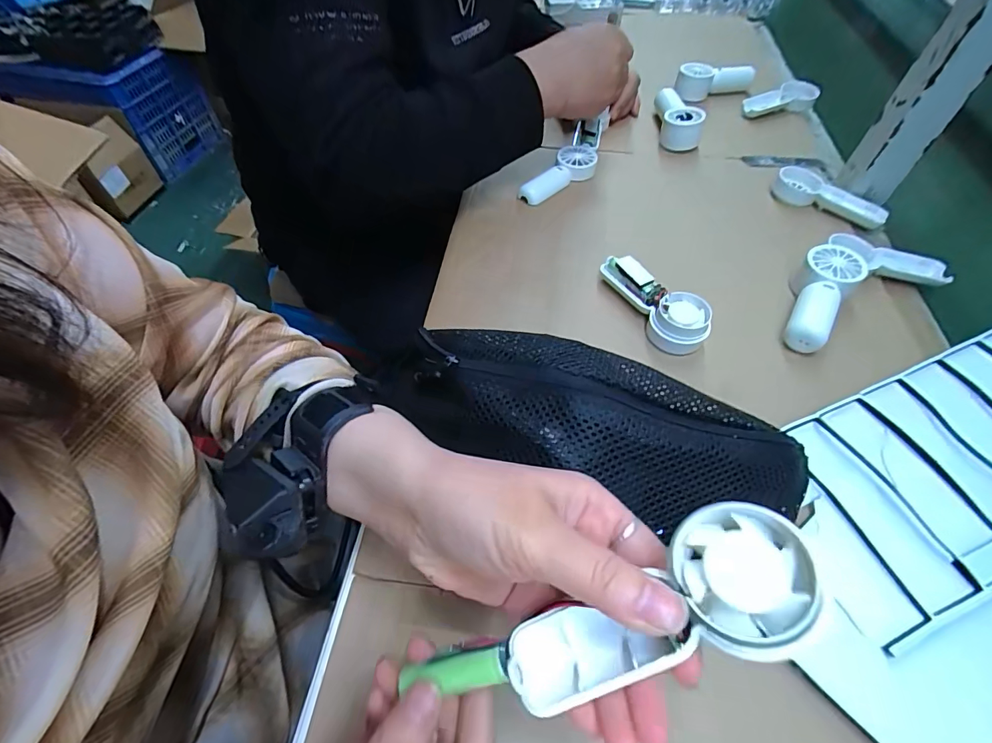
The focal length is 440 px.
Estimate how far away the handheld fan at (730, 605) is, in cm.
15.6
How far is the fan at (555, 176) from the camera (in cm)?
50.3
